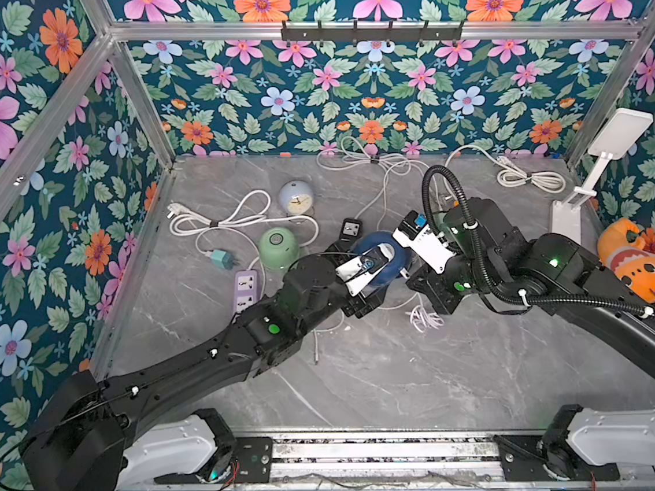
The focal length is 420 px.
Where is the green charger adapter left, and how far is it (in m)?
(223, 259), 0.976 m
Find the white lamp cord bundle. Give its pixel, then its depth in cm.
(513, 175), 117.3 cm
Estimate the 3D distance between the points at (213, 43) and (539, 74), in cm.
79.9
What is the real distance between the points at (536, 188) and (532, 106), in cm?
21.9
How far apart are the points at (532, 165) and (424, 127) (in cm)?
33.4
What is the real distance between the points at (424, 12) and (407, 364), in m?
0.75
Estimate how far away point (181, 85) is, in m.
1.08
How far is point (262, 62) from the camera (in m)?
1.03
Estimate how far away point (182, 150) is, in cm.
125.3
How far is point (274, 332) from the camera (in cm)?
58.3
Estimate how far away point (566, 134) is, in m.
1.22
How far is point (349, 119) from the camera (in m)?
1.17
